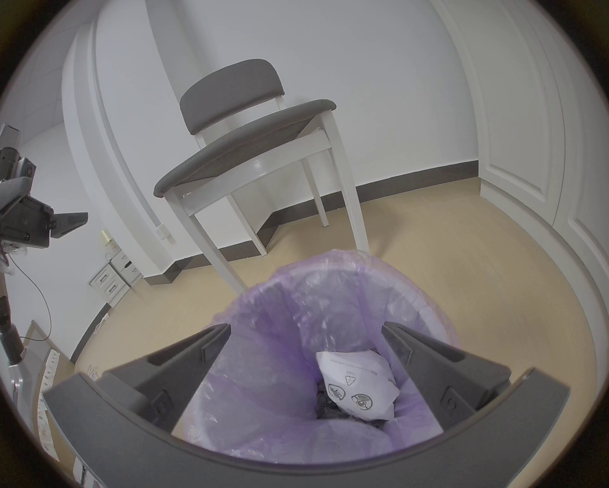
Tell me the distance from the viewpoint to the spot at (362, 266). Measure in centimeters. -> ~16.3 cm
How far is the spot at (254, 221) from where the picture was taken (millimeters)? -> ~766 mm
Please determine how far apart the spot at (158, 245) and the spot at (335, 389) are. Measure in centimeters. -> ~133.7 cm
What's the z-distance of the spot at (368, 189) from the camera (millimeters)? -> ~790 mm
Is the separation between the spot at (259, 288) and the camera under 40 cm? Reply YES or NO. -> YES
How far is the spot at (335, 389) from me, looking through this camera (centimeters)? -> ~14.3 cm
